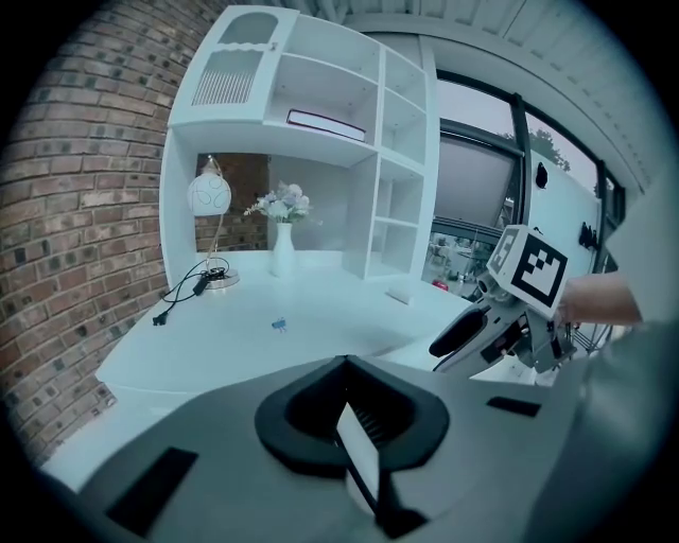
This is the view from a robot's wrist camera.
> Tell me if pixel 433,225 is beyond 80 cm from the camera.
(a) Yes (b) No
(a)
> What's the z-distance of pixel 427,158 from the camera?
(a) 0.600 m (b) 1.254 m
(a)
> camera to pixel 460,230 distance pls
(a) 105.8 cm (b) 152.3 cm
(a)
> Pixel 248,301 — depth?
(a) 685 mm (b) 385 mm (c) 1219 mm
(b)
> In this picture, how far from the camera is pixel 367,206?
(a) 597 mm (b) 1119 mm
(a)
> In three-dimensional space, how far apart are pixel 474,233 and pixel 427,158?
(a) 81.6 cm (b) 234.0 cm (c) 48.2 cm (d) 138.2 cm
(a)
